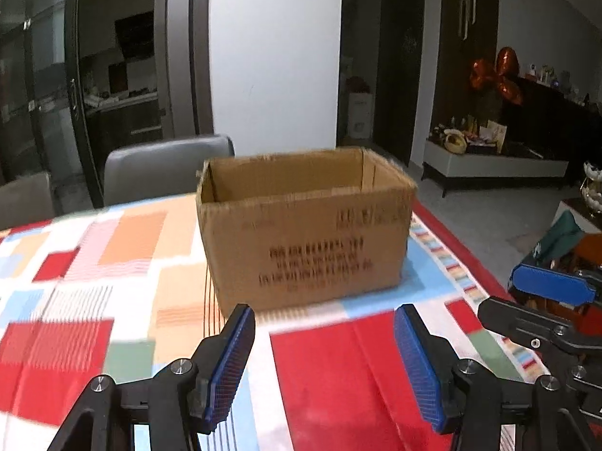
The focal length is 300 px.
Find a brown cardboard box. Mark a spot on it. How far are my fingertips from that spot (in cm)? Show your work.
Where the fingertips would meet: pixel (324, 311), depth: about 13.1 cm
Brown cardboard box: pixel (294, 230), depth: about 29.5 cm
Forward = object depth - fingertip depth = 29.5 - 13.1 = 16.4 cm
Right of the fingertips: about -3.0 cm
Down from the fingertips: about -3.9 cm
Total distance = sqrt(forward^2 + right^2 + down^2) = sqrt(16.4^2 + (-3.0)^2 + (-3.9)^2) = 17.1 cm
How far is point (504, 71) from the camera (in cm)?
203.3
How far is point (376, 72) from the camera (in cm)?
315.1
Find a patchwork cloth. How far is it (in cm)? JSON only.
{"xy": [289, 431], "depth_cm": 23.0}
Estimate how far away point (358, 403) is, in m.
0.258
